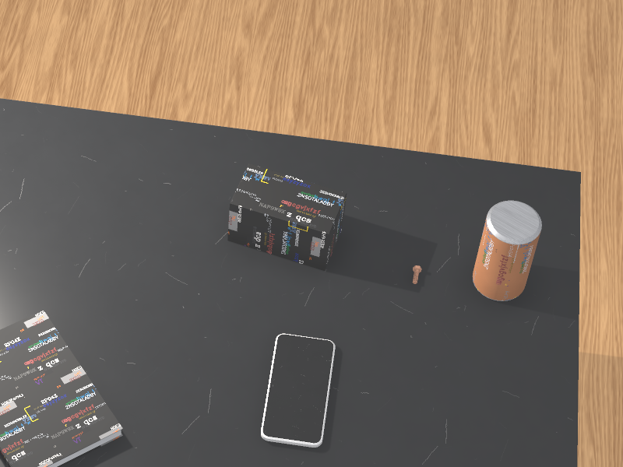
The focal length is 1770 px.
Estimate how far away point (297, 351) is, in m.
2.089
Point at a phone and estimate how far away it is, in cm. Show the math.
Position in the image: (298, 391)
Endpoints: (268, 386), (328, 394)
Size in the image = √((328 - 268)² + (394 - 386)²) = 61 px
Physical size ≈ 7.1 cm
Distance = focal length · physical size / size in the image = 1770 · 7.1 / 61 = 206.0 cm
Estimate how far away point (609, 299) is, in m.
3.148
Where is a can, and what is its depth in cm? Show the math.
Position in the image: (506, 250)
Endpoints: (479, 244), (532, 257)
Size in the image = √((532 - 479)² + (257 - 244)²) = 55 px
Physical size ≈ 6.4 cm
Distance = focal length · physical size / size in the image = 1770 · 6.4 / 55 = 206.0 cm
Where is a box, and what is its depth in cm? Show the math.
Position in the image: (286, 216)
Endpoints: (231, 199), (339, 233)
Size in the image = √((339 - 231)² + (233 - 199)²) = 113 px
Physical size ≈ 14.0 cm
Distance = focal length · physical size / size in the image = 1770 · 14.0 / 113 = 219.3 cm
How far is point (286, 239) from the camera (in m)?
2.151
